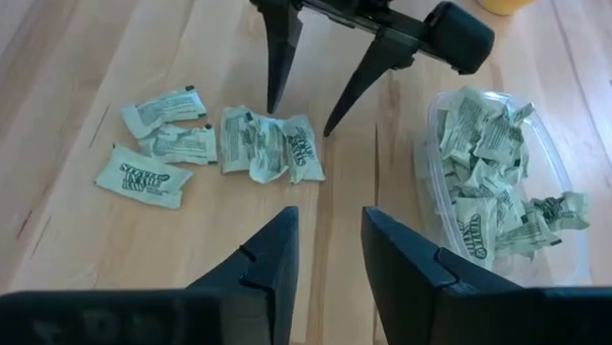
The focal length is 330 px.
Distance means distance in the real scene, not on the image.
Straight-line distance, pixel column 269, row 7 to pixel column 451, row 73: 19.7 cm.
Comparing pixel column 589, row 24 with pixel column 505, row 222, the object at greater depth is pixel column 589, row 24.
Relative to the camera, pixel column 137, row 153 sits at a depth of 22.3 cm.
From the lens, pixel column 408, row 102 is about 29.0 cm away.
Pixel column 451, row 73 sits 31.4 cm from the camera.
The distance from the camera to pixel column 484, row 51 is 19.4 cm.
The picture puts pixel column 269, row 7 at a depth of 20.5 cm.
